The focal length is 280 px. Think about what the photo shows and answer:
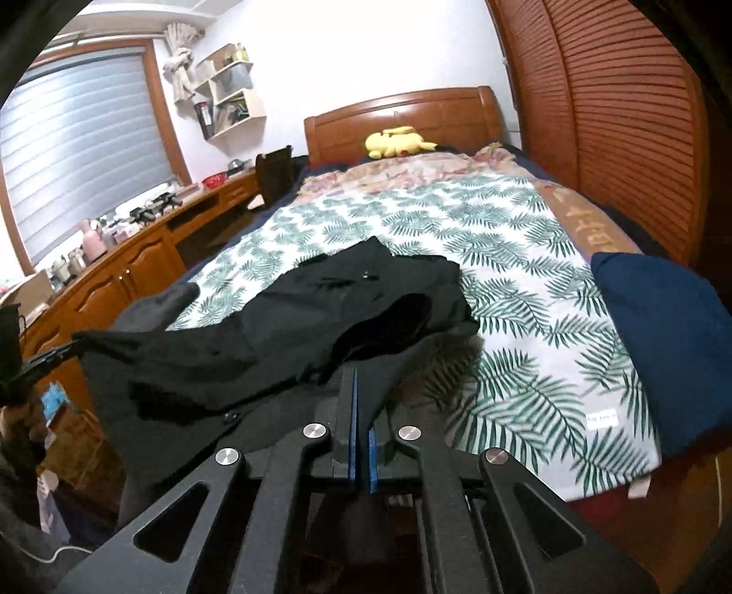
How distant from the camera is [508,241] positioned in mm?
563

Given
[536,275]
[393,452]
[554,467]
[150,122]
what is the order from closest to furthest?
[393,452]
[554,467]
[536,275]
[150,122]

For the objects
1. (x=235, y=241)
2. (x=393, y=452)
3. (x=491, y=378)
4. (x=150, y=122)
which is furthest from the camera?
(x=150, y=122)

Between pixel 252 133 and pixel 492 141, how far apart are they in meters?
1.930

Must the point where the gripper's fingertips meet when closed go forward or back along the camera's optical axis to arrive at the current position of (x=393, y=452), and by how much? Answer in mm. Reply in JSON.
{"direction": "back", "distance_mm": 55}

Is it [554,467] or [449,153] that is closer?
[554,467]

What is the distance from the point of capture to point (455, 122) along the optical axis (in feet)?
5.080

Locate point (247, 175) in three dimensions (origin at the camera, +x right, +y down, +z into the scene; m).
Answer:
(-0.860, -1.002, 1.905)

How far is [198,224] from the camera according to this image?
4.889 feet

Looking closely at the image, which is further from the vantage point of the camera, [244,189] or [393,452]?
[244,189]

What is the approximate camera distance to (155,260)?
1193mm

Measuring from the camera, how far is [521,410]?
245mm

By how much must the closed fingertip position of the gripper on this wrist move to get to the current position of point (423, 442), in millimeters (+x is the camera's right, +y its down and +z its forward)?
(18, 4, -56)

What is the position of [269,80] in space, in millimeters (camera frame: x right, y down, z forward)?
(-729, -1828, 1676)

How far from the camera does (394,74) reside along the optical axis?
1.516 m

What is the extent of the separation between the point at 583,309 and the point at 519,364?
152mm

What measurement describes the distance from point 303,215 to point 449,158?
3.122 ft

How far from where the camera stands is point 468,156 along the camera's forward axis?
4.923 ft

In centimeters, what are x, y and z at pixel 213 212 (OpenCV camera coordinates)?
(-95.5, -60.2, 161.1)

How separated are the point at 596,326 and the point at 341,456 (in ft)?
1.272

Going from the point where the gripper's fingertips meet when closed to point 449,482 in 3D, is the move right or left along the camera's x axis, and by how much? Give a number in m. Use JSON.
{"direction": "right", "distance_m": 0.021}

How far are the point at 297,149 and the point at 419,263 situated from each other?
2.021 m

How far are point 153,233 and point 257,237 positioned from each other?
714 millimetres

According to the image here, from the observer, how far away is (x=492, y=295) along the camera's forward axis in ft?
1.425

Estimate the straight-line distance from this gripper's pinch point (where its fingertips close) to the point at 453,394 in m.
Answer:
0.204

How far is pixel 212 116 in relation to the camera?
1759 mm
